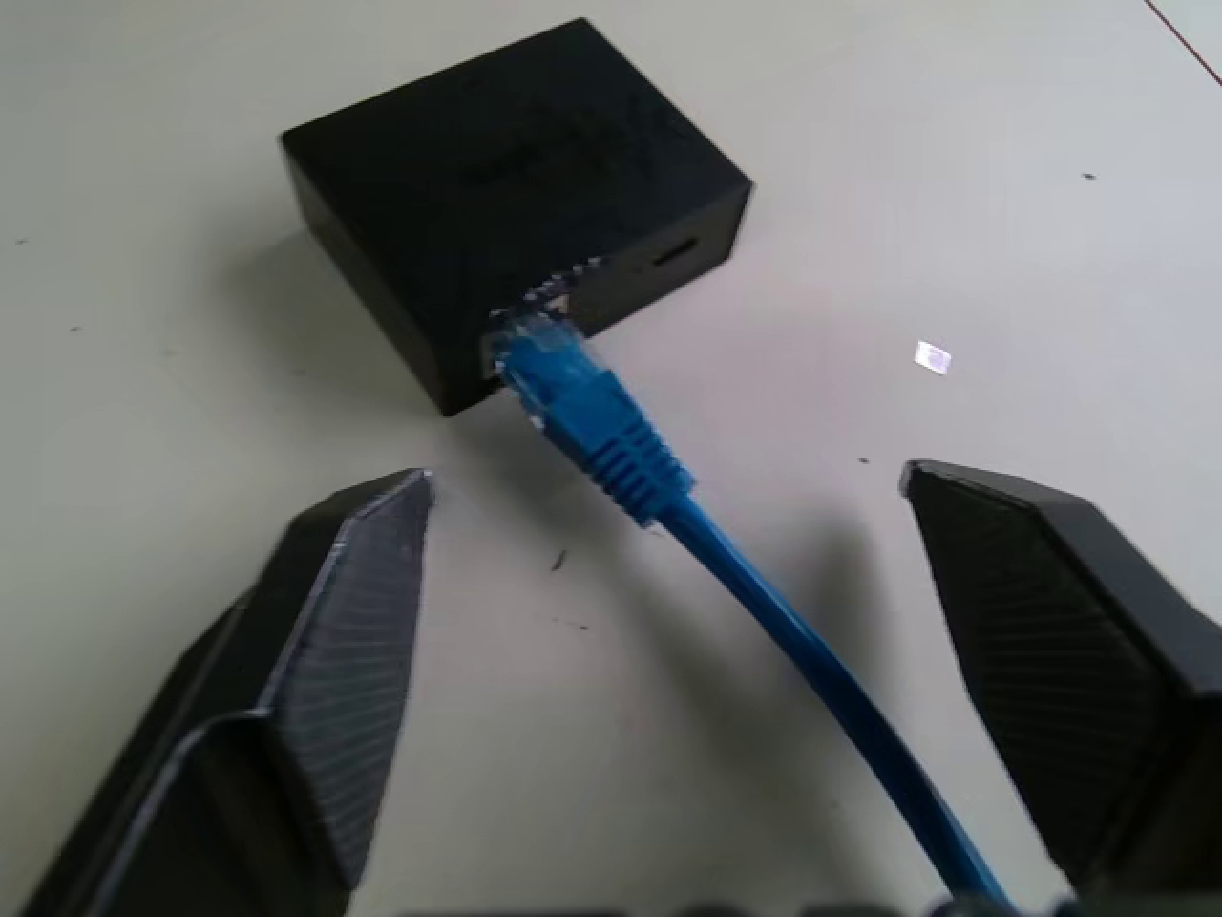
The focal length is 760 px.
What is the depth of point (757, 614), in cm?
9.3
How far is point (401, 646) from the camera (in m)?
0.081
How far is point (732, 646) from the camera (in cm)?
10.2
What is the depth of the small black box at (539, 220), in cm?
11.9
